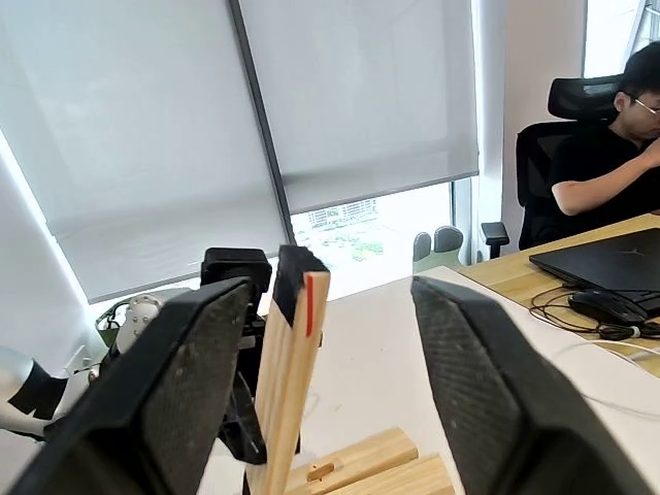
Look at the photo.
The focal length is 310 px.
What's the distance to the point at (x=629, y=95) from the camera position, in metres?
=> 0.949 metres.
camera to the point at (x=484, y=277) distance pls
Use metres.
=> 0.724 metres.
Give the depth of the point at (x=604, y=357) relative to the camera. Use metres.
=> 0.445 metres.
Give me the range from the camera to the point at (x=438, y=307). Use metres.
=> 0.082 metres.
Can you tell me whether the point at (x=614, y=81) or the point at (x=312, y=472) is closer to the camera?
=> The point at (x=312, y=472).
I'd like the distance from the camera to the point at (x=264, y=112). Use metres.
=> 1.424 metres.
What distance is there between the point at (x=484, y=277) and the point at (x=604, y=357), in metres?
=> 0.300 metres.
